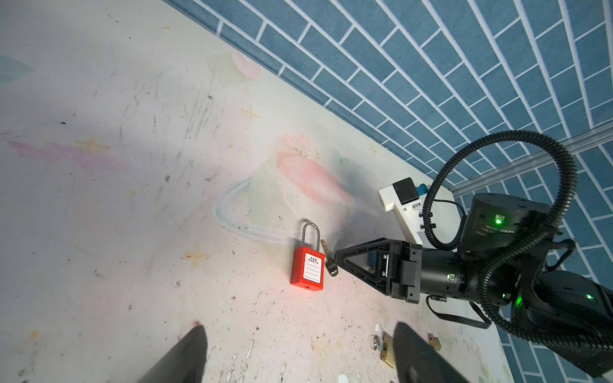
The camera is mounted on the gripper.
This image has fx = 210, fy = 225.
**Is the gap between the fingertips and the red padlock located at (309, 259) smaller than 0.08 m?
A. Yes
B. No**
B

